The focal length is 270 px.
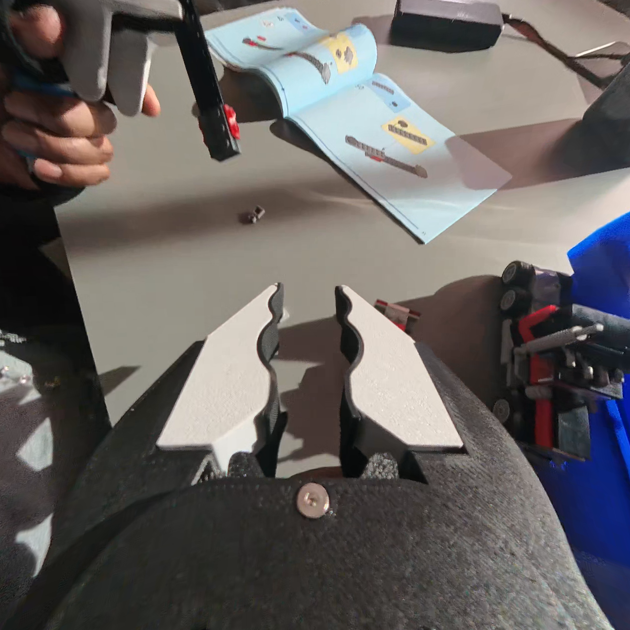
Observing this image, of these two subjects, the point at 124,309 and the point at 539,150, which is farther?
the point at 539,150

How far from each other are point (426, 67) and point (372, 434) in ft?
1.404

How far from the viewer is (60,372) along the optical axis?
21.0 cm

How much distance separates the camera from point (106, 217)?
0.225m

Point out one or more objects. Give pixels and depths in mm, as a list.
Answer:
- blue bin (607, 269): 170 mm

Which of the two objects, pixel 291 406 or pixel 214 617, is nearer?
pixel 214 617

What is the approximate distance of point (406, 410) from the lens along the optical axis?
73 millimetres

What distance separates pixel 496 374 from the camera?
190mm

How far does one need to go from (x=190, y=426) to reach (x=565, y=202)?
1.133 ft

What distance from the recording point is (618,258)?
0.167 m

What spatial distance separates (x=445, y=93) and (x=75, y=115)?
35.0cm

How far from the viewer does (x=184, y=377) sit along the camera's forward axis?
0.262 feet

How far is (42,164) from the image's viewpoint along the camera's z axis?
18.4 cm

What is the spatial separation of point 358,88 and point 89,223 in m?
0.295

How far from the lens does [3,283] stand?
27.4 cm

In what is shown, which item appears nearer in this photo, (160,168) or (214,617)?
(214,617)

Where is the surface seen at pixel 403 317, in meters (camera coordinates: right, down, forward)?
(0.061, 0.002, 0.191)

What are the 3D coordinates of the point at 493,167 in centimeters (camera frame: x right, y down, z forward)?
(17.3, -14.3, 26.5)
